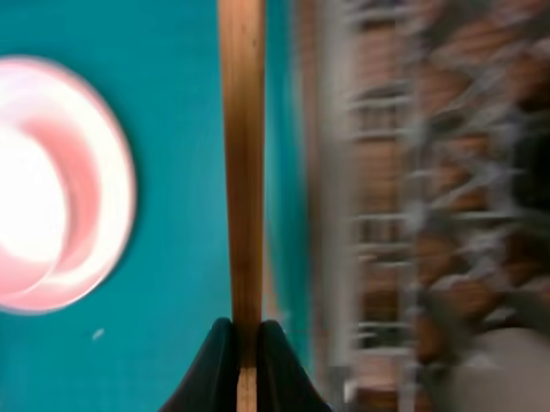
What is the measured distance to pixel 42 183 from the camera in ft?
0.85

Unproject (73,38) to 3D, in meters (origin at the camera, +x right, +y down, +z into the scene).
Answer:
(-0.148, -0.124, 0.261)

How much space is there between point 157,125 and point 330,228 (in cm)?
14.2

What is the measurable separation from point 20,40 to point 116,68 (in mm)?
83

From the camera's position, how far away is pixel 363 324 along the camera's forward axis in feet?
0.85

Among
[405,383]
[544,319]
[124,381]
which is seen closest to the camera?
[544,319]

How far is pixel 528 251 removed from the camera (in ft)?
0.79

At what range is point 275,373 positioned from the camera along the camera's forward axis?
66 mm

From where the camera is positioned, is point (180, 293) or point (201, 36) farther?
point (180, 293)

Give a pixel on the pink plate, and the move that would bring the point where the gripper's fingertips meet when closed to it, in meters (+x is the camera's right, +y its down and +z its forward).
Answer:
[18, 182], offset (-0.182, -0.052, 0.166)

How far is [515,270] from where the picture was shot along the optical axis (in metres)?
0.24

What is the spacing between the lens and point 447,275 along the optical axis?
25.1 centimetres

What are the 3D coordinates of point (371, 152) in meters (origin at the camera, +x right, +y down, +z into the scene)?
(0.063, -0.035, 0.248)

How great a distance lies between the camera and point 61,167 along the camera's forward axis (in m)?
0.26

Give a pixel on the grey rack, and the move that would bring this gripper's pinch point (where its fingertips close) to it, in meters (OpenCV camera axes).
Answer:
(432, 172), offset (0.107, -0.056, 0.148)

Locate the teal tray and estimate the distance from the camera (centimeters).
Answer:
(169,321), 27.9 centimeters

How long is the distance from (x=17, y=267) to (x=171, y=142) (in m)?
0.16

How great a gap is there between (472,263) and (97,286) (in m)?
0.27

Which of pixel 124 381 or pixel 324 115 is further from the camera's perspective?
pixel 124 381

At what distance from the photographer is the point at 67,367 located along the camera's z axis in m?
0.29
